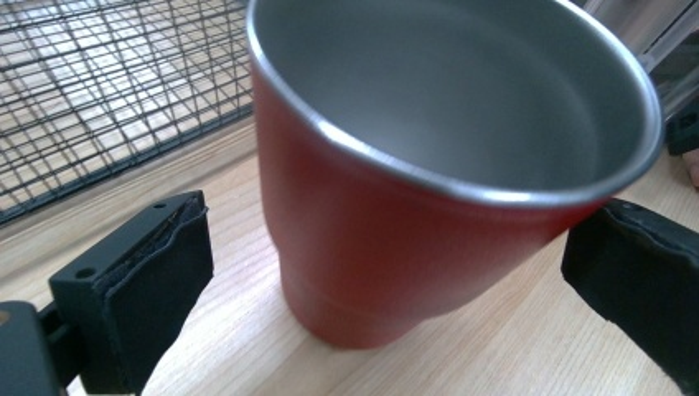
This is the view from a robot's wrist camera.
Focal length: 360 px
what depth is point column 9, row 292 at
15.3 cm.

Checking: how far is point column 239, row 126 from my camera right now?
22.7 cm.

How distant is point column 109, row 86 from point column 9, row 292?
13.6 cm.

